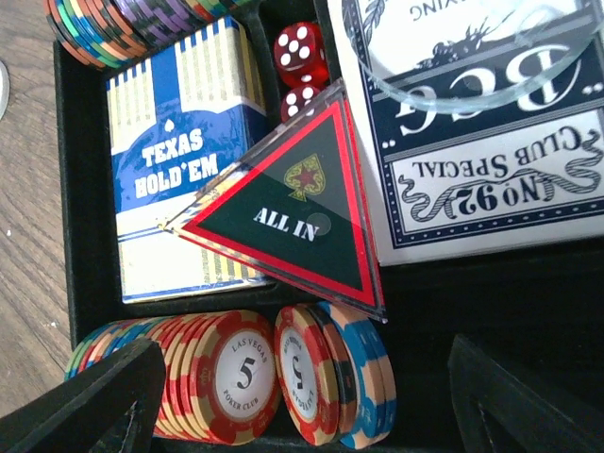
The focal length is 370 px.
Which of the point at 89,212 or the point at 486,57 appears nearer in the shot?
the point at 486,57

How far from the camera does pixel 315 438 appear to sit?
101 millimetres

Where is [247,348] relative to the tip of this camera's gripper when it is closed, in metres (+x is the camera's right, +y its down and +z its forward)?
(-0.018, 0.005, 0.022)

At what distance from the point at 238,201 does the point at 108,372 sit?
0.056m

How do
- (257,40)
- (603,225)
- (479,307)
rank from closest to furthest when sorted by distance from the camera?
(603,225), (479,307), (257,40)

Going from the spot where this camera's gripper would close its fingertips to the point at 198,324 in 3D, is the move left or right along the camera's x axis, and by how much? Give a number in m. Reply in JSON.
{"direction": "left", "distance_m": 0.033}

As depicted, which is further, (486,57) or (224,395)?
(224,395)

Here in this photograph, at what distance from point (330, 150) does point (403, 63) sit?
1.16 inches

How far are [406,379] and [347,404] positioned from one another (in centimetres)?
3.1

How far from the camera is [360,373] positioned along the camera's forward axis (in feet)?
0.296

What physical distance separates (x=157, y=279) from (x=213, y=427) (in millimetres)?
55

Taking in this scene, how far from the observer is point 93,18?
13.5 centimetres

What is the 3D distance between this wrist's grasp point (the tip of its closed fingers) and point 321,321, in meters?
0.011

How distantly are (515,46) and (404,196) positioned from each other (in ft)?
0.139

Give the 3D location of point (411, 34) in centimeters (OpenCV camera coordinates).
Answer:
(2.9, -5.0, 9.4)

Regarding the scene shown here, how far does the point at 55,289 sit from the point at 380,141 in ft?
0.638

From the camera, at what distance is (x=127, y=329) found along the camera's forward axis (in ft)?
0.418

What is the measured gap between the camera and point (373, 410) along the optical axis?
0.287 feet

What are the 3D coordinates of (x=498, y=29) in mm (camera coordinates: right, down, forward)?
(47, -46, 86)

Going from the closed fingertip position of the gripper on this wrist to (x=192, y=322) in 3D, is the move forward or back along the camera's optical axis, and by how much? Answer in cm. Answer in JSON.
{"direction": "forward", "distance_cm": 2.3}

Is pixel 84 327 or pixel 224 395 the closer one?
pixel 224 395

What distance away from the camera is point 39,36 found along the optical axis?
0.217 meters

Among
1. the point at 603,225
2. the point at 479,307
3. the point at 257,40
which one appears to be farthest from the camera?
the point at 257,40

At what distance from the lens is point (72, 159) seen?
5.60 inches

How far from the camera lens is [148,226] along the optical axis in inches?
5.31

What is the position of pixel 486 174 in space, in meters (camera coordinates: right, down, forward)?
(0.045, -0.013, 0.089)

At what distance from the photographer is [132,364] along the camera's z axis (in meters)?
0.078
